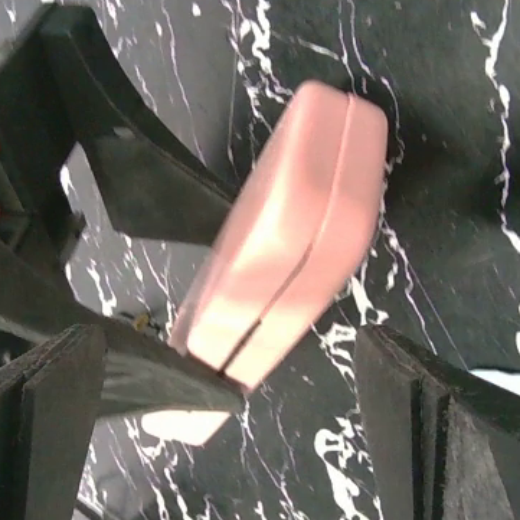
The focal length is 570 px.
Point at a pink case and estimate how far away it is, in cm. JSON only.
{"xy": [296, 234], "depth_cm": 14.0}
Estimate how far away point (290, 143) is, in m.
0.152
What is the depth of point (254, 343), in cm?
17.6
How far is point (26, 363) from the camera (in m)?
0.111
